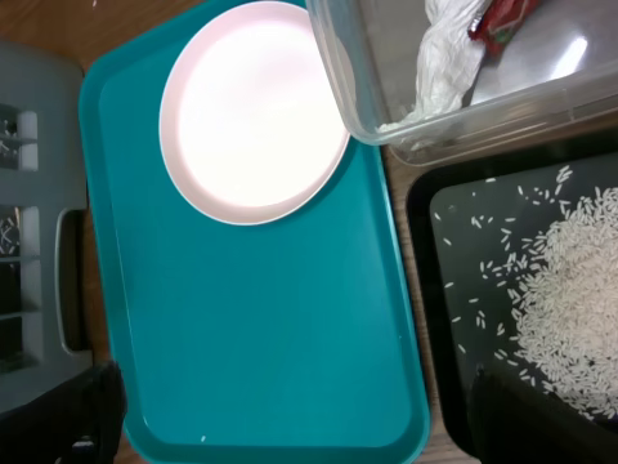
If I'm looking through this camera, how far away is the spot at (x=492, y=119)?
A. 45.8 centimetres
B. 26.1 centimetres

B. 26.1 centimetres

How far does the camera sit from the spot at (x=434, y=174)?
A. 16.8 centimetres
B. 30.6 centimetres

B. 30.6 centimetres

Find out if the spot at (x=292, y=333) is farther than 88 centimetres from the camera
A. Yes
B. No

B. No

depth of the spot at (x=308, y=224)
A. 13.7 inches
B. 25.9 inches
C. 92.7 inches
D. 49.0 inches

A. 13.7 inches

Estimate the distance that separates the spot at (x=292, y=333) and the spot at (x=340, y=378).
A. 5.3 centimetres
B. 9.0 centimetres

A. 5.3 centimetres

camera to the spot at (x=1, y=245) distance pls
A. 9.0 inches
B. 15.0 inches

B. 15.0 inches

